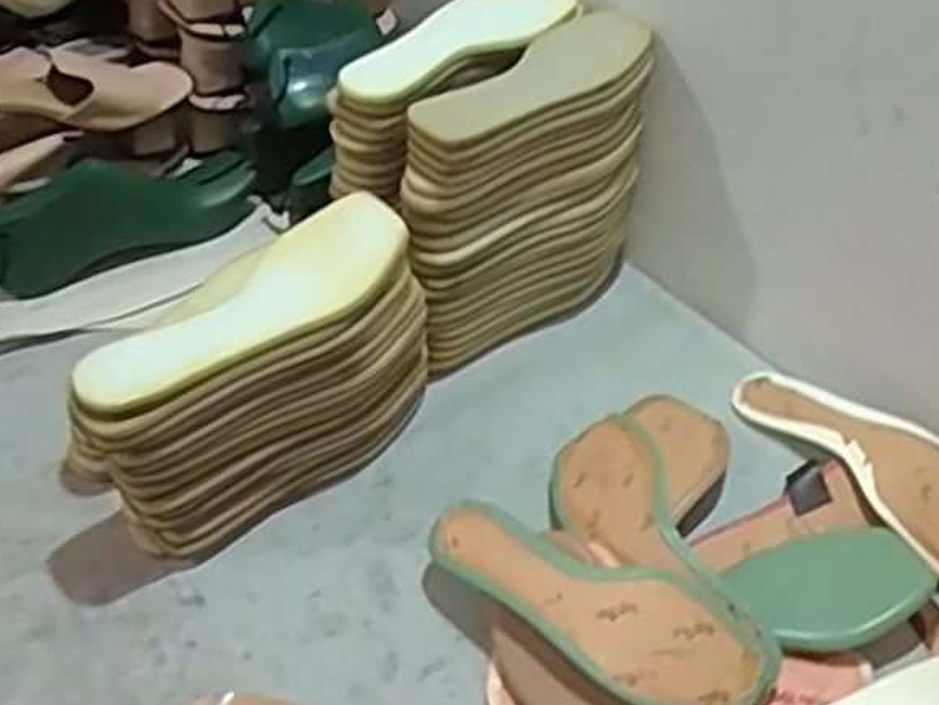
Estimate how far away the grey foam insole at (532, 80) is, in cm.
79.0
